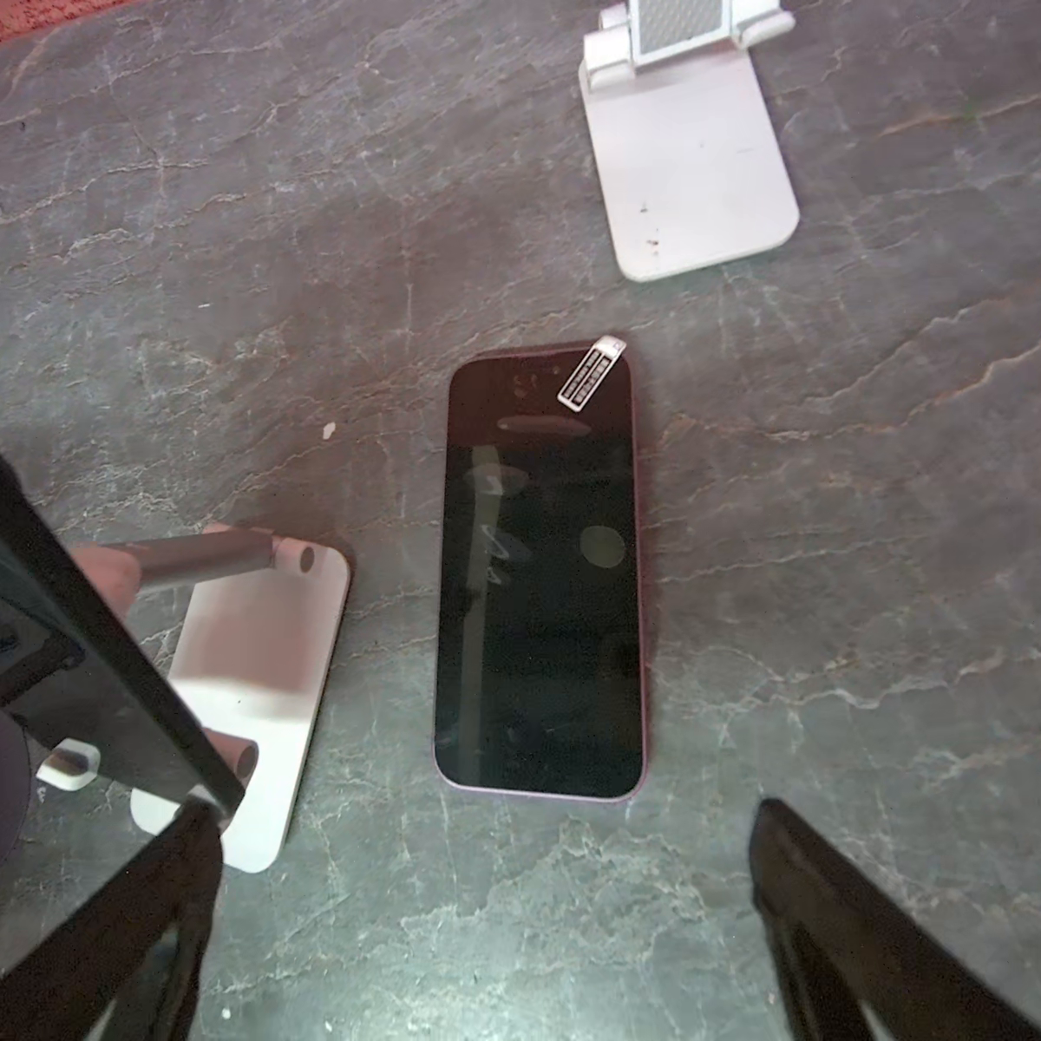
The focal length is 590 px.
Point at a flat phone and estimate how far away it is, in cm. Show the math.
Pixel: (540, 578)
Edges: (441, 564), (639, 570)
Size in the image = sqrt((639 - 441)^2 + (570 - 564)^2) = 198 px
Actual size: about 7.1 cm
Depth = focal length * actual size / size in the image = 590 * 7.1 / 198 = 21.2 cm
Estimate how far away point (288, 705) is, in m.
0.22
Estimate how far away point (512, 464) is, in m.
0.22
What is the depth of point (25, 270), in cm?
32.3
